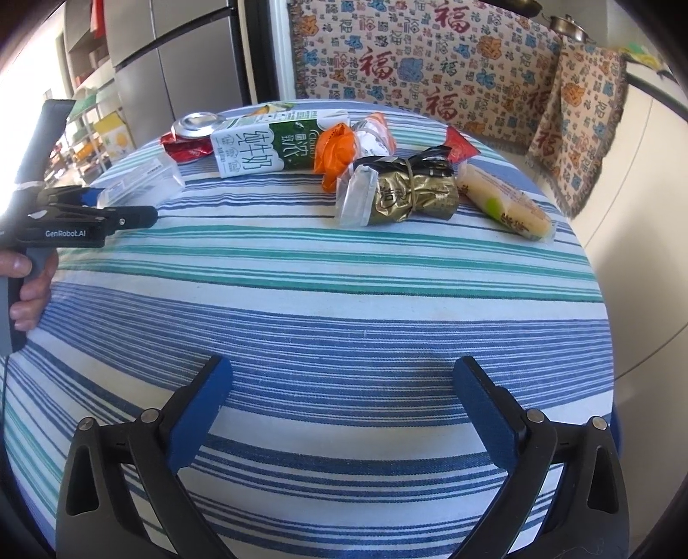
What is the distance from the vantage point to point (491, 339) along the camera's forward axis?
119mm

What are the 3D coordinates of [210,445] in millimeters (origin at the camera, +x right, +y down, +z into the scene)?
(-57, 70, 90)

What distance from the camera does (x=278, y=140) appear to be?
197mm

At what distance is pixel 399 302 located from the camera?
0.441ft

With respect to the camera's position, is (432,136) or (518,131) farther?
(518,131)

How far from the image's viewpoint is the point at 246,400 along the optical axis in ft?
0.341

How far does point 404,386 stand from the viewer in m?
0.108

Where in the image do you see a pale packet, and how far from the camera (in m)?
(503, 207), 0.161 m

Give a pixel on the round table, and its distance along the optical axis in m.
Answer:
(344, 323), 0.128 m

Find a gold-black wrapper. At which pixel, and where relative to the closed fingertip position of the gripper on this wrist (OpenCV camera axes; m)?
(409, 194), offset (0.041, -0.093, 0.026)

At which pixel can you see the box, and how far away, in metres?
[138,185], 0.168 metres

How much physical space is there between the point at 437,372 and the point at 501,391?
3.8cm

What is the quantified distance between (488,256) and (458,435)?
0.113 m

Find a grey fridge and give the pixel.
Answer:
[181,65]

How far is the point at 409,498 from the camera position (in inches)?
3.03

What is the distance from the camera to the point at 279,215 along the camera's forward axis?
0.180 metres

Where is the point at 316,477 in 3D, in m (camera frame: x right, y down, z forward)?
(-0.010, 0.076, 0.084)

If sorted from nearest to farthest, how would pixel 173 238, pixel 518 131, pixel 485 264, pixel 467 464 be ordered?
pixel 467 464, pixel 485 264, pixel 173 238, pixel 518 131

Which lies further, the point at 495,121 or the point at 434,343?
the point at 495,121

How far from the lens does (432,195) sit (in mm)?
160

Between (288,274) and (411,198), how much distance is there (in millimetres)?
89

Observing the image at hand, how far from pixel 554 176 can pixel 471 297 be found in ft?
3.192
